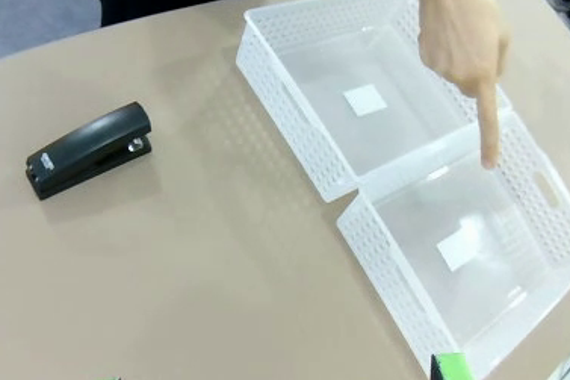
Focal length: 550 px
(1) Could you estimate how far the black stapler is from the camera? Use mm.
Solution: 468mm
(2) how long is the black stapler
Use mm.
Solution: 117mm
